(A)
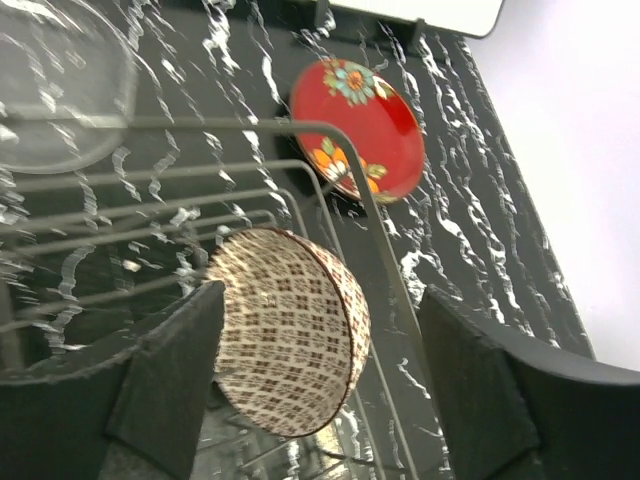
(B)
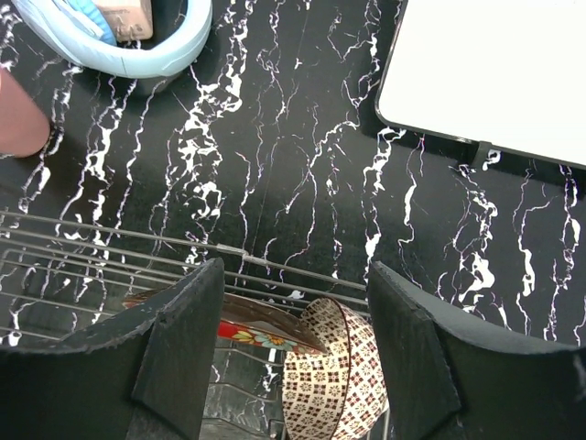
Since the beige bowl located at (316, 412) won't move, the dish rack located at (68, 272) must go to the right in the image to meet it.
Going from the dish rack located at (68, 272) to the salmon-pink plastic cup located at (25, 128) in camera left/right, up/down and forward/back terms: 3 centimeters left, 14 centimeters up and 2 centimeters back.
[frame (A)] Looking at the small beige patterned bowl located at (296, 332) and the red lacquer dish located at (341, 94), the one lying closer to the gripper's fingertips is the small beige patterned bowl.
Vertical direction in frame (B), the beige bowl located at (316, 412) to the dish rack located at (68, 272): up.
